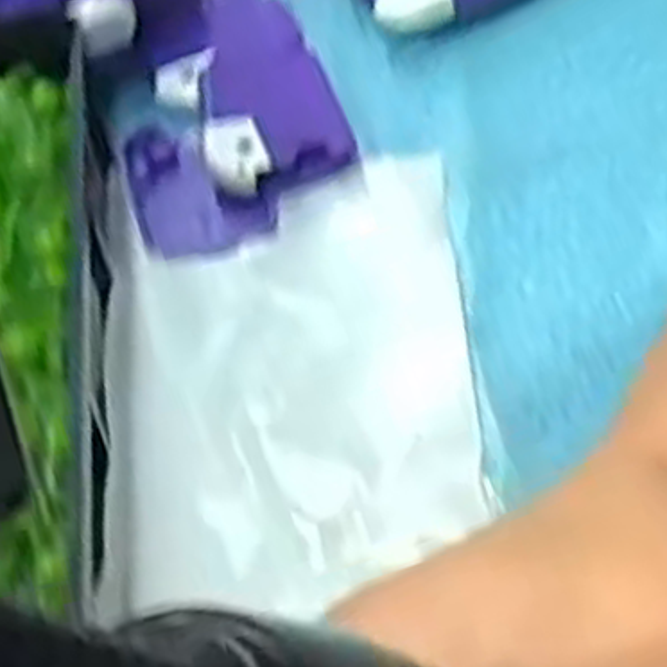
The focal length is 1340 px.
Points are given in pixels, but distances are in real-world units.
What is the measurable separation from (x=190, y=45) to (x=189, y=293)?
0.115 metres

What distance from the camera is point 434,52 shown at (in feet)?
1.668

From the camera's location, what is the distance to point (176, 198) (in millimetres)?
490

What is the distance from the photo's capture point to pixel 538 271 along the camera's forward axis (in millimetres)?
452

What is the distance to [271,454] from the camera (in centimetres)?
41.3

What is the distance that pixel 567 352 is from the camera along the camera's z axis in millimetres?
429

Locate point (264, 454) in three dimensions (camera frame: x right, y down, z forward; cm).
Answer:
(-2.1, 3.7, 41.3)

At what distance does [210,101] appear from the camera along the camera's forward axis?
492 millimetres

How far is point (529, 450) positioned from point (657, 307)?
0.072 m

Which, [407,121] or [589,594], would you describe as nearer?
[589,594]

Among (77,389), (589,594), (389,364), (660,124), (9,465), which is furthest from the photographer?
(660,124)

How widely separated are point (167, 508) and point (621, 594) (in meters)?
0.222

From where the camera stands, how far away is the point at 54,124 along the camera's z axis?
441mm

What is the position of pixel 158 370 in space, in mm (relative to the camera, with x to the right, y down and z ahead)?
(-55, 12, 435)

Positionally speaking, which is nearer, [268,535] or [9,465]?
[9,465]

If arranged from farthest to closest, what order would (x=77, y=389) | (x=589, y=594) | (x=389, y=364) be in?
1. (x=389, y=364)
2. (x=77, y=389)
3. (x=589, y=594)

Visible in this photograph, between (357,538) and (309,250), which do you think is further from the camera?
(309,250)

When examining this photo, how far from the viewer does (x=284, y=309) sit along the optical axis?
0.452m

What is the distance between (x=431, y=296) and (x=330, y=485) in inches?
3.17

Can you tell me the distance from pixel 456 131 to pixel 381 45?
0.048m

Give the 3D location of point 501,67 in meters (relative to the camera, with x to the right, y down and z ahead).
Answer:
(0.064, -0.101, 0.509)

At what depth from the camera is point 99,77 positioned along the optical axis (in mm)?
510

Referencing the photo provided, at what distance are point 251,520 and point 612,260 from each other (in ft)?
0.500
